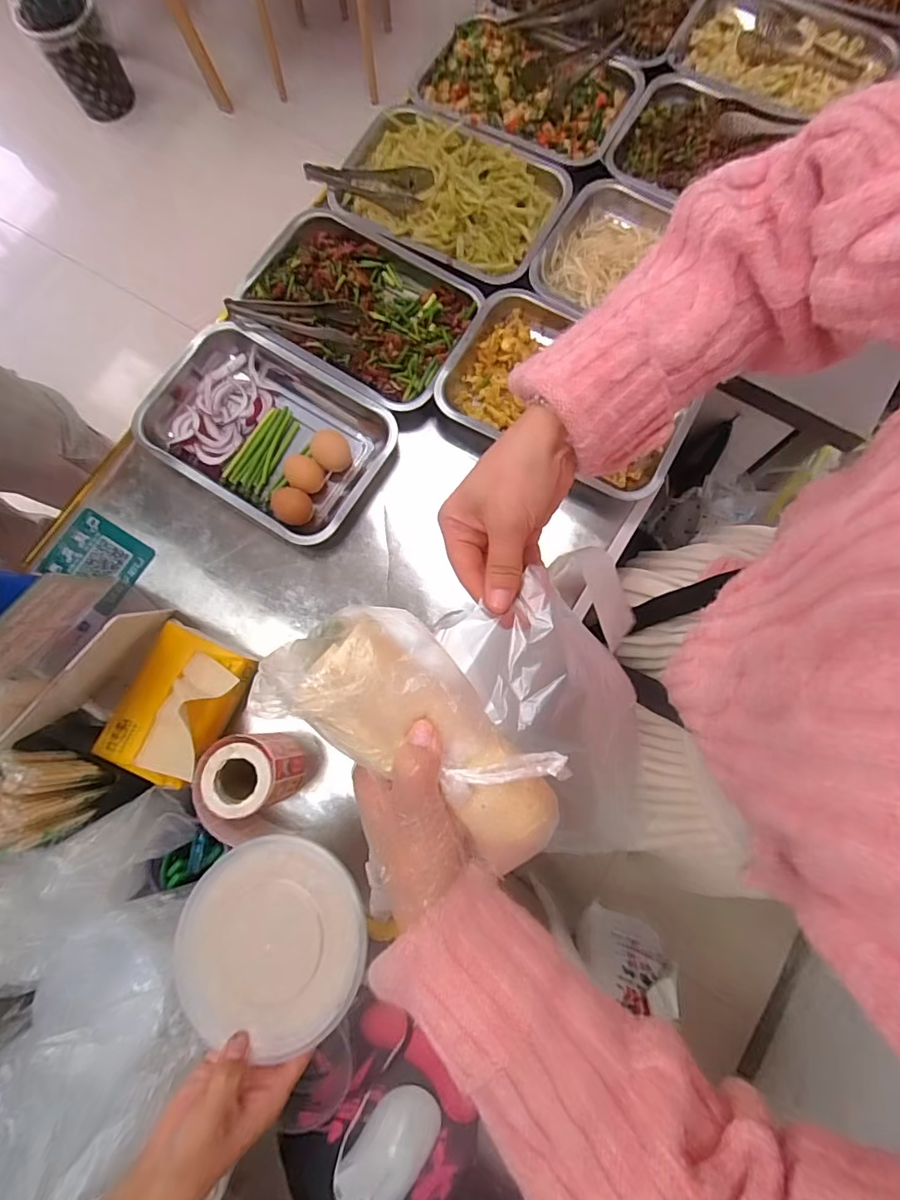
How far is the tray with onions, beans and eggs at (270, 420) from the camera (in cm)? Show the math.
Edges: (170, 368), (366, 493)
Actual span: about 29.6 cm
Apparent span = sqrt((366 - 170)^2 + (493 - 368)^2) = 232 px
Focal length: about 520 px
Depth = focal length * actual span / apparent span = 520 * 29.6 / 232 = 66.3 cm
